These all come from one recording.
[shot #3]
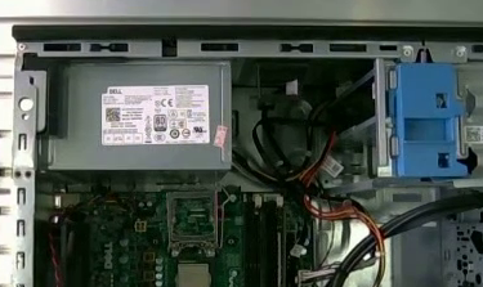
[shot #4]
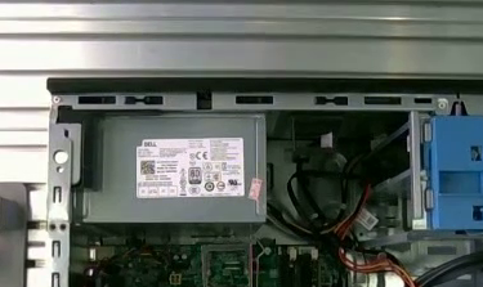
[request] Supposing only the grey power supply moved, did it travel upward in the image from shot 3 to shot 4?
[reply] No.
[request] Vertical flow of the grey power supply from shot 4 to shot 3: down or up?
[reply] Up.
